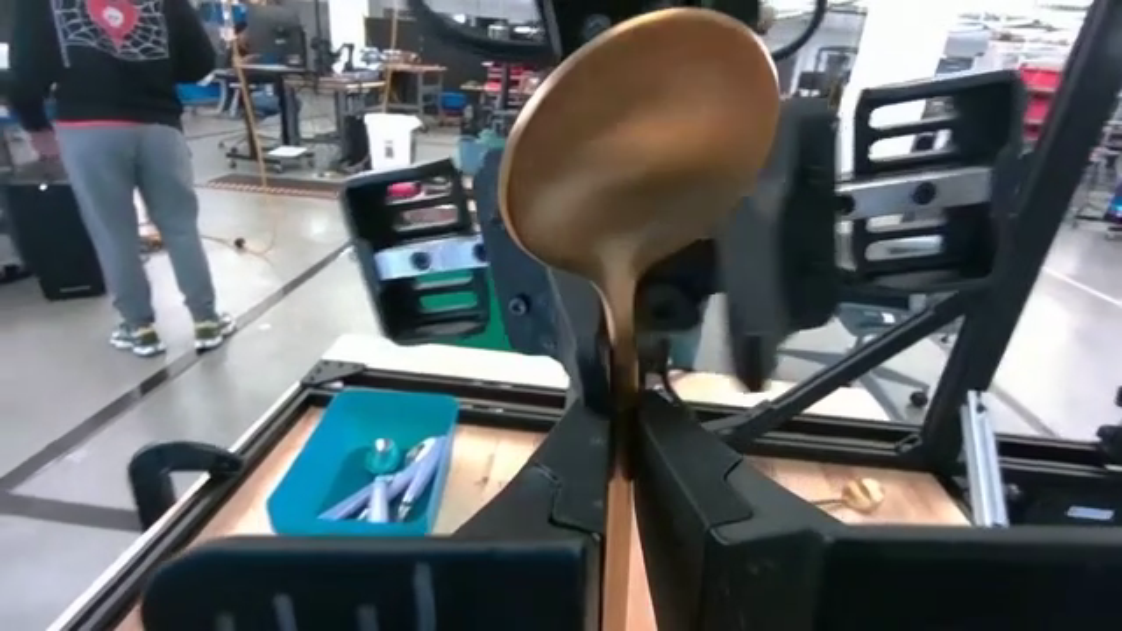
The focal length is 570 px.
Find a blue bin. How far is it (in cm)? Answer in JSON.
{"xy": [369, 414], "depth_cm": 60.7}
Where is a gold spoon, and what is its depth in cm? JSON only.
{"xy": [640, 139], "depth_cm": 8.5}
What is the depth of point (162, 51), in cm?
204.8
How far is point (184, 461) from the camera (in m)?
0.52
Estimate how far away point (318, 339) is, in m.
2.70
